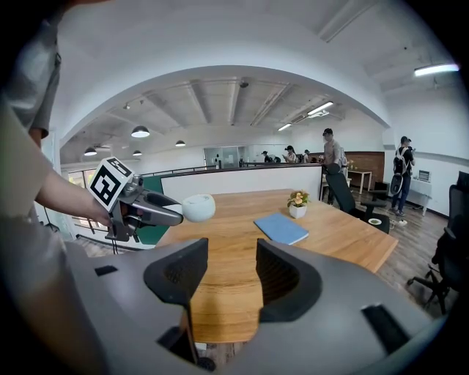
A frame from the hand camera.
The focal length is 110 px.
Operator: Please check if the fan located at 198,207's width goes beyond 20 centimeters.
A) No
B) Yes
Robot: A
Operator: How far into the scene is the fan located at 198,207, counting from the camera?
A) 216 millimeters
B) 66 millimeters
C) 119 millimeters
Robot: A
